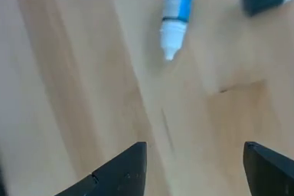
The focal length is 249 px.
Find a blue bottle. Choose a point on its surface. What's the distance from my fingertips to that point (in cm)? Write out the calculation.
Where the fingertips would meet: pixel (202, 156), depth ≈ 10.9 cm
Blue bottle: pixel (176, 7), depth ≈ 16.3 cm
Ahead = object depth - fingertip depth = 16.3 - 10.9 = 5.4 cm
Right of the fingertips ≈ -1.2 cm
Down from the fingertips ≈ -8.8 cm
Distance = √(ahead² + right² + down²) = √(5.4² + (-1.2)² + (-8.8)²) = 10.4 cm
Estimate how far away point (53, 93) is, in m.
0.20
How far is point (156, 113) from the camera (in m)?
0.18
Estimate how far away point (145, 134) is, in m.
0.19
